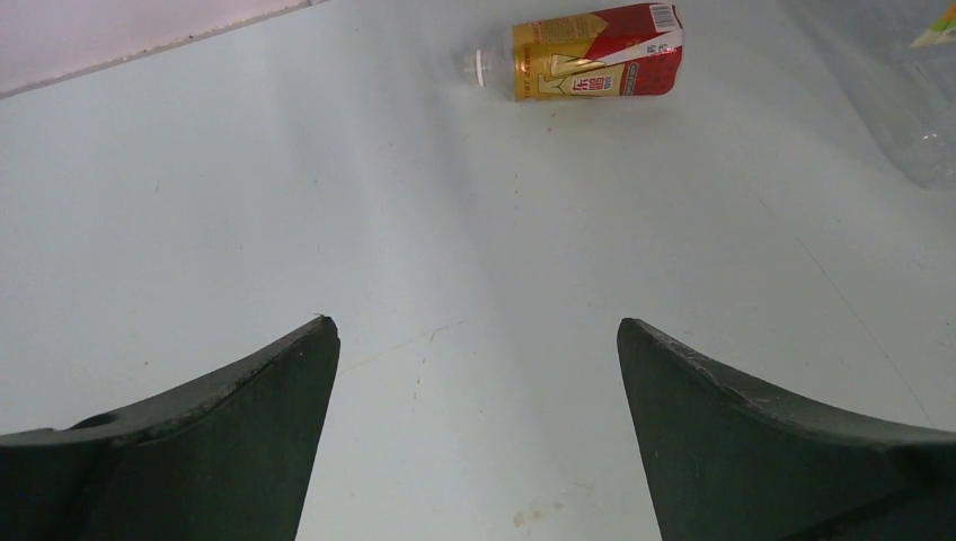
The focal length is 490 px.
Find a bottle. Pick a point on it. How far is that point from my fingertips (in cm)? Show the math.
Where the fingertips would meet: at (473, 329), depth ≈ 14.9 cm
Bottle: at (609, 51), depth ≈ 39.0 cm
Ahead = object depth - fingertip depth = 39.0 - 14.9 = 24.1 cm
Right of the fingertips ≈ 10.6 cm
Down from the fingertips ≈ -19.6 cm
Distance = √(ahead² + right² + down²) = √(24.1² + 10.6² + (-19.6)²) = 32.8 cm
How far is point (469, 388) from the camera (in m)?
0.358
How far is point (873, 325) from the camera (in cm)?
35.4
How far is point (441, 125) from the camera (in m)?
0.448
